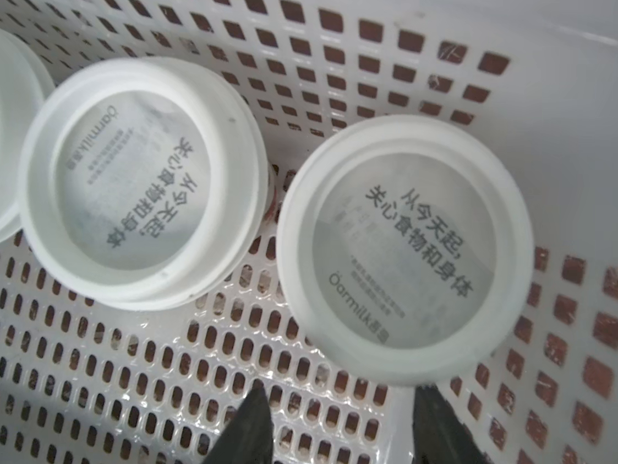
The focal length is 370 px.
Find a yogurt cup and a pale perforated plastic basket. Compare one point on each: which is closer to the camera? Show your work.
Yogurt cup: at (405, 240), depth ≈ 10.6 cm
Pale perforated plastic basket: at (16, 408), depth ≈ 19.3 cm
Depths: 10.6 < 19.3
Closer: yogurt cup
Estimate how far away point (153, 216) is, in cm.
11.3
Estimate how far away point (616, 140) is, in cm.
8.1
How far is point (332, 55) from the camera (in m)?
0.101
